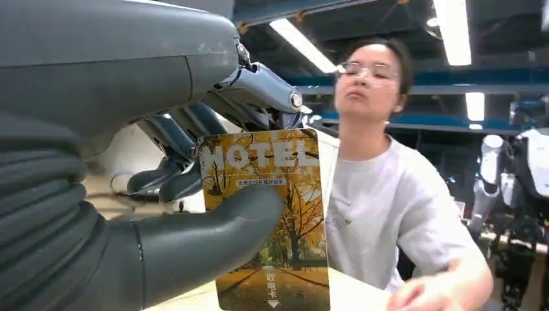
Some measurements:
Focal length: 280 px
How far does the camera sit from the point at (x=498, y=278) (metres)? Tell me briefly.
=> Roughly 2.04 m.
